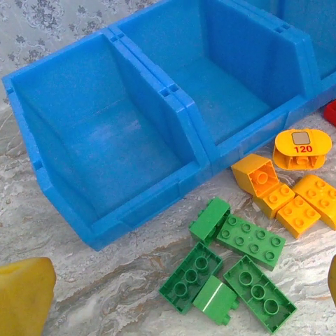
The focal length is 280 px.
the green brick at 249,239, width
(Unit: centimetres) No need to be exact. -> Approximately 3 cm
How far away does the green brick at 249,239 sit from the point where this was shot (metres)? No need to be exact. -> Approximately 0.28 m
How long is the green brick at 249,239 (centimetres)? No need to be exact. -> Approximately 6 cm
